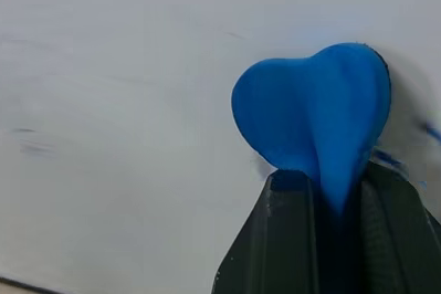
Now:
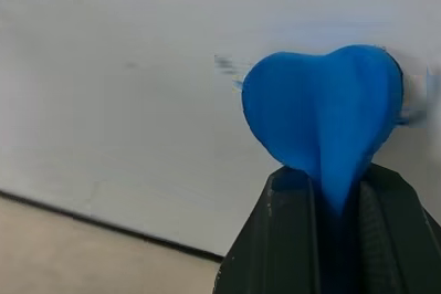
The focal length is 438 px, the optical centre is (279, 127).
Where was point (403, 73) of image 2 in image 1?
moved
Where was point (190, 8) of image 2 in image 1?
[66, 89]
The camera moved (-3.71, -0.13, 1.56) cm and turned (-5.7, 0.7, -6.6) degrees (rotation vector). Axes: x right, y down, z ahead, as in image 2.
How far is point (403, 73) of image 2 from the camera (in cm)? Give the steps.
Same point in image 1: it moved, so can't triangulate
Estimated depth ~ 9.2 cm
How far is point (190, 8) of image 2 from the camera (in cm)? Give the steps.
Same point in image 1: (66, 89)
Lens distortion: small
Without the rotation = (66, 89) rotated by (5.7, -0.7, 6.6) degrees = (64, 19)
Parallax in x = 64 - 190 = -126 px
Pixels from centre = 64 - 279 = -215 px
Depth = (focal length * move right - pixels from centre * move ahead) / parallax = (438 * (-3.71) - (-215) * 1.56) / (-126) = (-1624.98 - (-335.4)) / (-126) = -1289.58 / (-126) = 10.2 cm
